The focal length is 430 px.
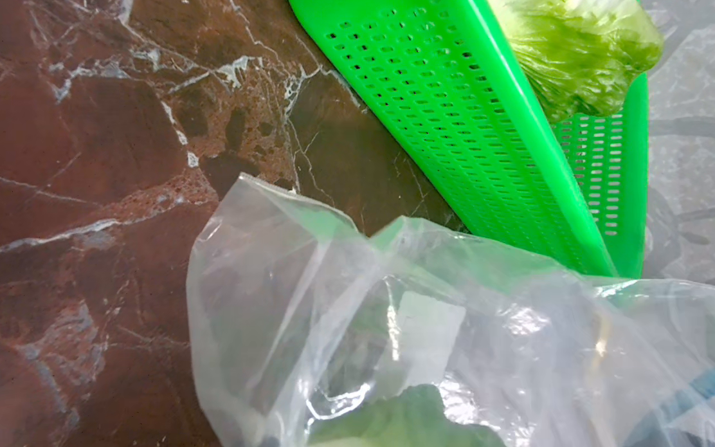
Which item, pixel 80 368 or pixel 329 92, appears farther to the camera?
pixel 329 92

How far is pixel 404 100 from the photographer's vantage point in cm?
24.0

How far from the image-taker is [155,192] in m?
0.16

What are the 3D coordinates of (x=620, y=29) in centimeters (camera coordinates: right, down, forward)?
(15.0, -10.8, 29.6)

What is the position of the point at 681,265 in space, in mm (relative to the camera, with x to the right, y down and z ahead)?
(433, 53, 719)

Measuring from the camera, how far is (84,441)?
13.2 cm

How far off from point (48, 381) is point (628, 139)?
46.4cm

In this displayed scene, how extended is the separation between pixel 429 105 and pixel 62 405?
0.672ft

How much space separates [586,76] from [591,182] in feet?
0.42

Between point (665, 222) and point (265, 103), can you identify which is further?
point (665, 222)

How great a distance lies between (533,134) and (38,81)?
0.627ft

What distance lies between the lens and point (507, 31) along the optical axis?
0.30 meters

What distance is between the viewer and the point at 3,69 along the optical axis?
11.4 centimetres

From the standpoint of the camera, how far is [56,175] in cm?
12.6

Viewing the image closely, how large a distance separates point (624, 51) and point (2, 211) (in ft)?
1.11

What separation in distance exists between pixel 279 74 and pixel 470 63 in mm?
87

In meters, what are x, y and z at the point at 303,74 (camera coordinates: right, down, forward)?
(-0.031, -0.074, 0.227)

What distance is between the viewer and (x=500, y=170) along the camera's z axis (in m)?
0.27

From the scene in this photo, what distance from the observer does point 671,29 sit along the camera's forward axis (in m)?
0.70

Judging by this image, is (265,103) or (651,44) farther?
(651,44)

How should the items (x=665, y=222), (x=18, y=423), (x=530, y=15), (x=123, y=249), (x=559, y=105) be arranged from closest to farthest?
(x=18, y=423) < (x=123, y=249) < (x=530, y=15) < (x=559, y=105) < (x=665, y=222)

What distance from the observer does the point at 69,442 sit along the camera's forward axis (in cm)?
12.8

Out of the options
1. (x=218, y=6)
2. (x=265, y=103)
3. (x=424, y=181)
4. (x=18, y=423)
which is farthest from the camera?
(x=424, y=181)
